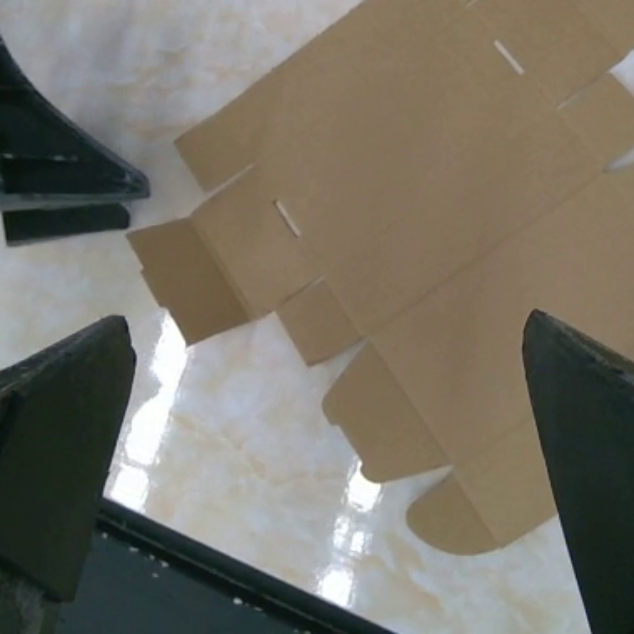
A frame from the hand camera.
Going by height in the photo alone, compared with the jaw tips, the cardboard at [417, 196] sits higher.
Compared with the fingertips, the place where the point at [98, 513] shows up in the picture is lower.
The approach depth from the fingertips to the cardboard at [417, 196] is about 206 millimetres.
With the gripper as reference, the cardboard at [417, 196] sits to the right.
